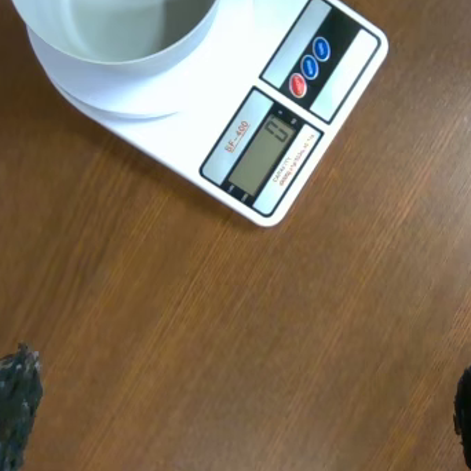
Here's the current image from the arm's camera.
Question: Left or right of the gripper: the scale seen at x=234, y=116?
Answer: Left.

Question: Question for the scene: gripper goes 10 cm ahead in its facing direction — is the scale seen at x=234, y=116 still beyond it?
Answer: Yes.

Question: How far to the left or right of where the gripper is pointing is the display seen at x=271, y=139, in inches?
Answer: Right 0.4 in.

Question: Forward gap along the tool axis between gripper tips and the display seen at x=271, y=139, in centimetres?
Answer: Around 21.6 cm.

